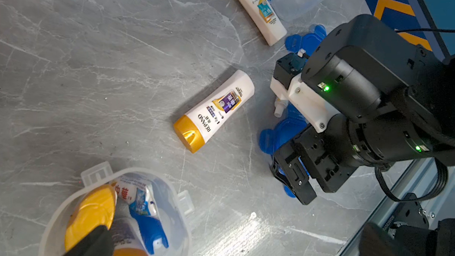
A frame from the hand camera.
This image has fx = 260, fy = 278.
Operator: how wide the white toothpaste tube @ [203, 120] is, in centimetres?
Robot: 3.6
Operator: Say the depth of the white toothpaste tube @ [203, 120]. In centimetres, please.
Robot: 30.8
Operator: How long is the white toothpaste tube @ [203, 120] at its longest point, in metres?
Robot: 0.119
